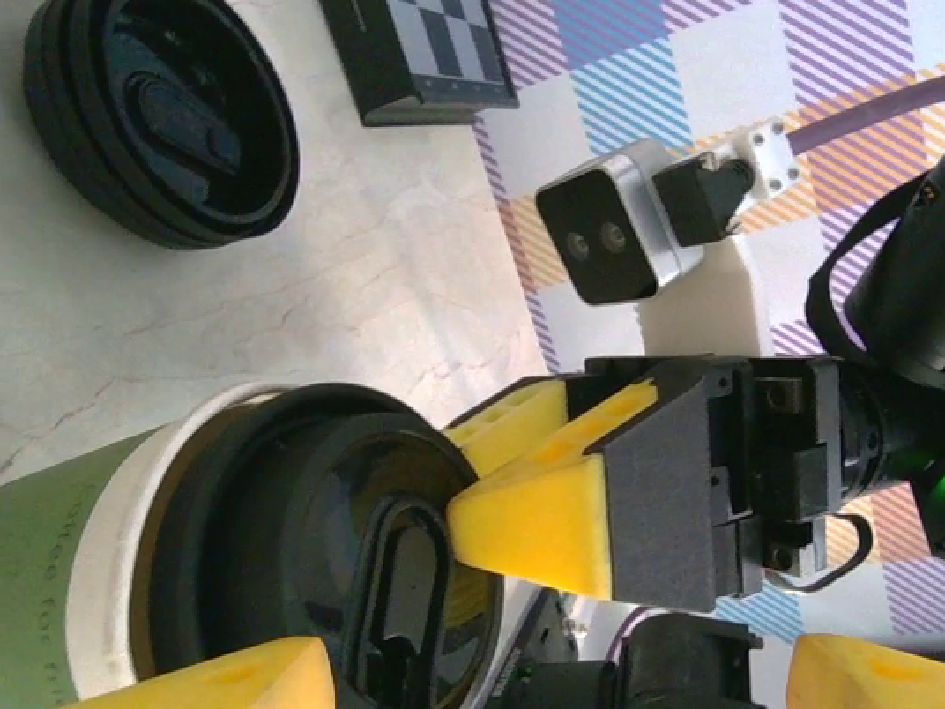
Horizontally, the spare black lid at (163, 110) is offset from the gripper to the left.
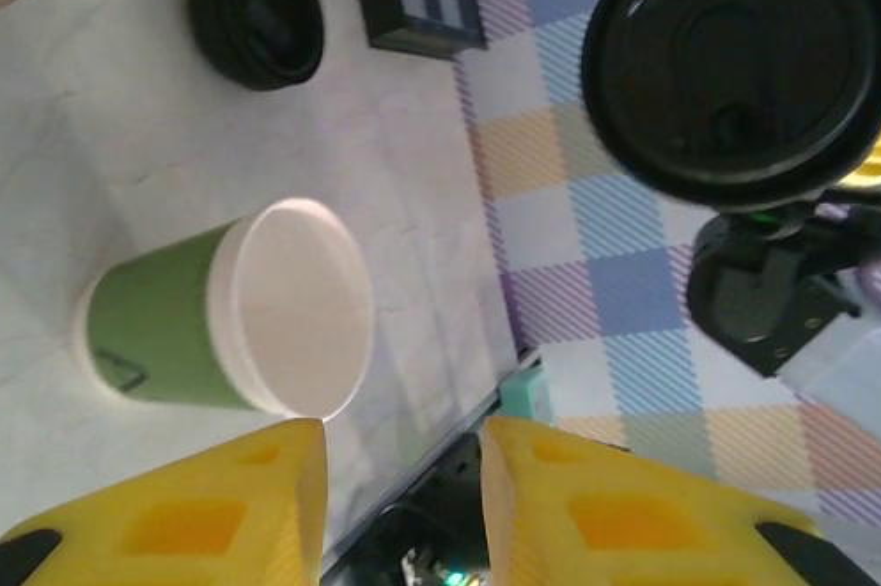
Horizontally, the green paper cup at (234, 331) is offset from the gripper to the left.
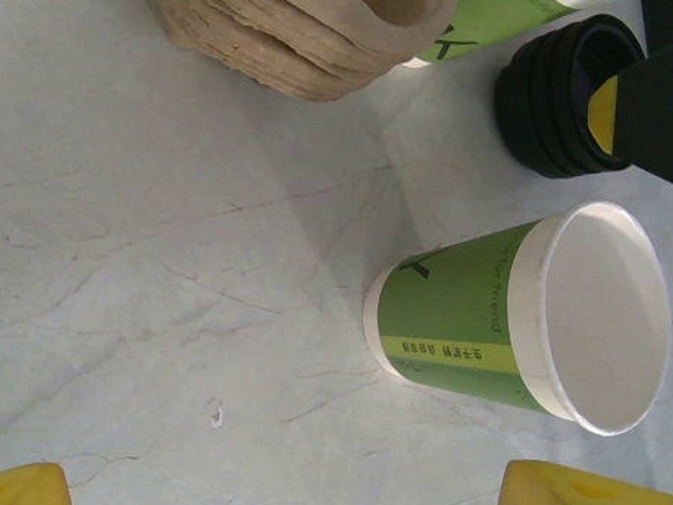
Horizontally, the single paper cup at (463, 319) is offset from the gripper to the right.
